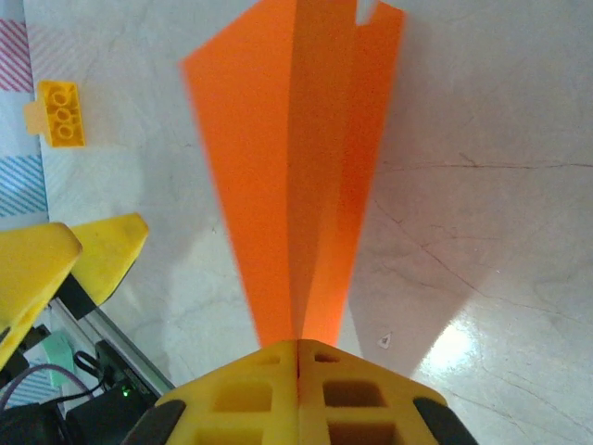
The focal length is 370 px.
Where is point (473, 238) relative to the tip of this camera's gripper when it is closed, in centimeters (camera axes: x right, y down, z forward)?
(7.0, -2.9, 4.9)

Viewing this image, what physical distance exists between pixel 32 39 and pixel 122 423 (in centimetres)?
44.3

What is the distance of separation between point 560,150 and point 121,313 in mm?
411

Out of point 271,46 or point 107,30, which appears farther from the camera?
point 107,30

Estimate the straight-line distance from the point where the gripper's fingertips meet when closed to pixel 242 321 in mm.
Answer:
167

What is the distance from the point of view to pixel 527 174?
0.126 metres

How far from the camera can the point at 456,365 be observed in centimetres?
15.6

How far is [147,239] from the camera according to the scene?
325mm

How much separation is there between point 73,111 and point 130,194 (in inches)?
4.83

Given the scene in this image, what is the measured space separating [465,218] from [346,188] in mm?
53

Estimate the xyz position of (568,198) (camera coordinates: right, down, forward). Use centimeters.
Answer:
(9.2, -0.8, 12.0)

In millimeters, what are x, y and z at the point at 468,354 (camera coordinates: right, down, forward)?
(74, 55, 152)

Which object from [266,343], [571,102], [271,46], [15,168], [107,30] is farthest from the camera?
[15,168]

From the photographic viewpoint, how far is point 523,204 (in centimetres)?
12.9

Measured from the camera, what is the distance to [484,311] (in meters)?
0.144

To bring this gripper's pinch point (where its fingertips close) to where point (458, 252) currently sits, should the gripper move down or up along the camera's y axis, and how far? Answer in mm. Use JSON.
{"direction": "up", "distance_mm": 23}

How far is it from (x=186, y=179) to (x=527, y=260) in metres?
0.216

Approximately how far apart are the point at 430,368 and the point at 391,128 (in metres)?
0.109

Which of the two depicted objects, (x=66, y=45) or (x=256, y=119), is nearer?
(x=256, y=119)

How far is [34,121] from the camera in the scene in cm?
37.9

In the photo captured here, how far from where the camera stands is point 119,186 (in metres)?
0.344

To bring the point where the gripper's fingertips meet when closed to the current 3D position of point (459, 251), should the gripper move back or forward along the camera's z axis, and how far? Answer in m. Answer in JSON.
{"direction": "forward", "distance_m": 0.054}

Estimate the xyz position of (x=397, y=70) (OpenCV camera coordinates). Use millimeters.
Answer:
(43, -63, 150)

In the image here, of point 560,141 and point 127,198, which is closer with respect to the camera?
point 560,141

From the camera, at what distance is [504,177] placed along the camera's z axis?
131 mm

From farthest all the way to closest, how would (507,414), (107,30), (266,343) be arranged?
(107,30)
(266,343)
(507,414)

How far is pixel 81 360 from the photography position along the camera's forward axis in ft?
1.613
